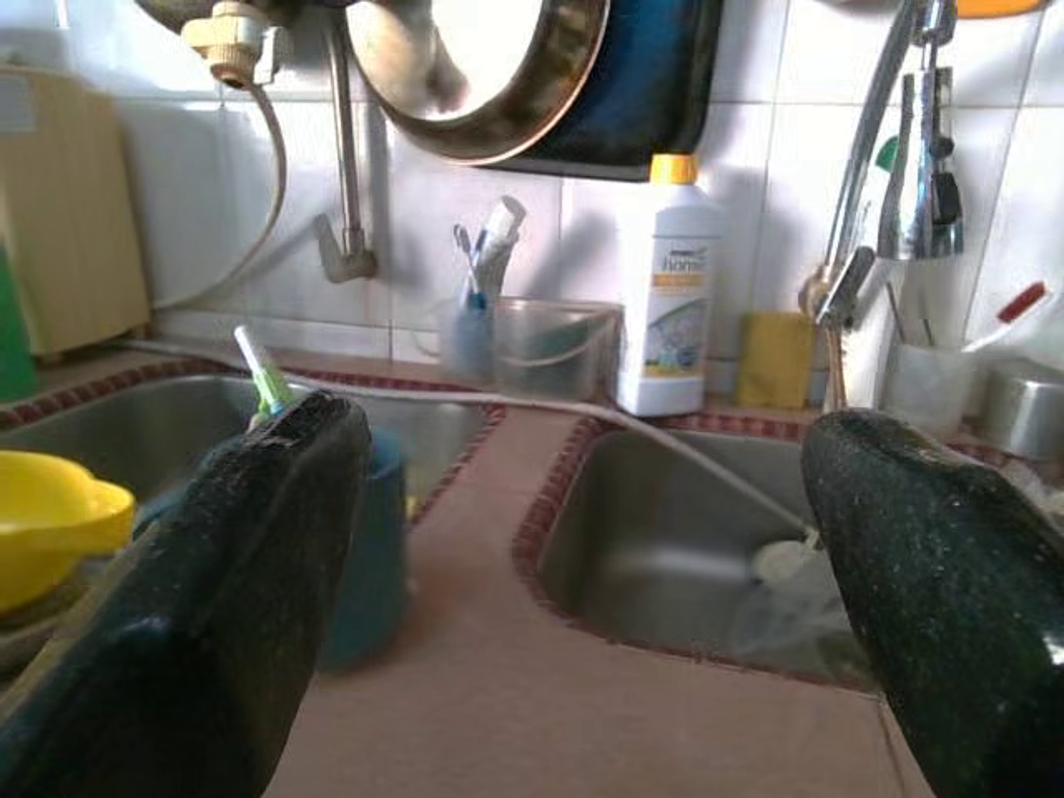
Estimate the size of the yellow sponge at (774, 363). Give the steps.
Actual size ~ 8.9 cm
Opposite edges: (770, 406), (781, 313)
Apparent size = sqrt((781 - 770)**2 + (406 - 313)**2) = 94 px
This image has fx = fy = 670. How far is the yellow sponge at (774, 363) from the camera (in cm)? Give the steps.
Depth = focal length * actual size / apparent size = 670 * 8.9 / 94 = 63.4 cm
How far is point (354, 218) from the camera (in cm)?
70.3
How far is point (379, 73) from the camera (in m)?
0.616
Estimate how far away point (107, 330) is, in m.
0.740
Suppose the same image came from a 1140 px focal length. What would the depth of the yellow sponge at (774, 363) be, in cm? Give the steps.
Depth = focal length * actual size / apparent size = 1140 * 8.9 / 94 = 107.9 cm
